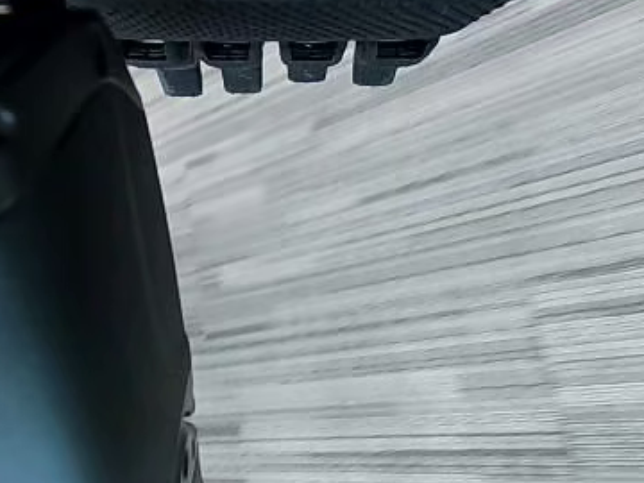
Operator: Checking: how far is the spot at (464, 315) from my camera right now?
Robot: 64.8 cm
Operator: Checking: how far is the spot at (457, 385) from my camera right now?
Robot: 64.9 cm
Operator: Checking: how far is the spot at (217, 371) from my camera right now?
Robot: 85.0 cm
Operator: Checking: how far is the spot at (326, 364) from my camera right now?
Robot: 74.7 cm
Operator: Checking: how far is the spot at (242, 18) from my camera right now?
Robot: 7.1 cm
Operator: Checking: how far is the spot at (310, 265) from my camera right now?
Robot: 77.2 cm
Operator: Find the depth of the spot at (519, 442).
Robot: 60.9 cm
